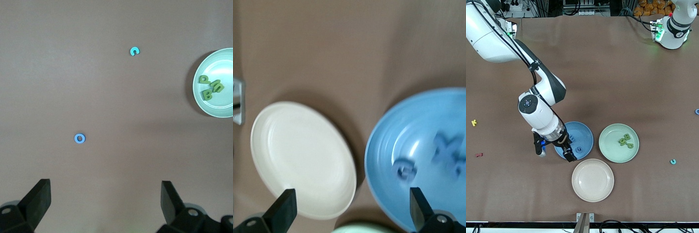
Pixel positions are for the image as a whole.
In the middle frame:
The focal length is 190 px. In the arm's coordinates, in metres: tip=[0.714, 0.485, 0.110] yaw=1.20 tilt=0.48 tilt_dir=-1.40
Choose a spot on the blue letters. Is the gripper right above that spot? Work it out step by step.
Blue letters: pixel (464, 159)
Spot straight below the gripper: (388, 141)
Error right in the image ≈ 0.091 m
Error up in the image ≈ -0.006 m
Image right, in the arm's axes = (cos(yaw), sin(yaw)) = (cos(1.20), sin(1.20)) = (0.362, 0.932)
Image up, in the arm's axes = (-sin(yaw), cos(yaw)) = (-0.932, 0.362)
Move = error right × image right + error up × image up = 0.091 × (0.362, 0.932) + (-0.006) × (-0.932, 0.362) = (0.039, 0.083) m
New position = tip + move = (0.714, 0.485) + (0.039, 0.083) = (0.753, 0.568) m
Length of the move = √(0.039² + 0.083²) = 0.092 m
Lined up (within 0.02 m)? 0.092 ≥ 0.02, so no
